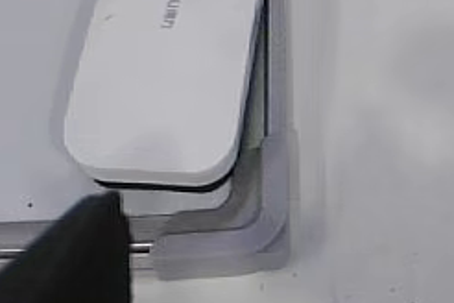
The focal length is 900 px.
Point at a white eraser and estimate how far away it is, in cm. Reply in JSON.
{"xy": [157, 98], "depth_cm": 32.5}
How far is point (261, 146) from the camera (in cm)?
34.1
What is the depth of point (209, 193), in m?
0.330
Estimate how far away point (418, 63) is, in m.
0.386
